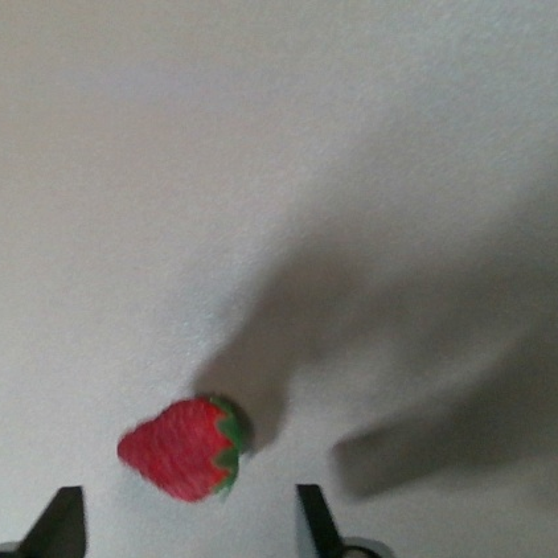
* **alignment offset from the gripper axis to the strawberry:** Left 1 millimetre; up 19 millimetres.
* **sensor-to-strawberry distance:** 160 millimetres.
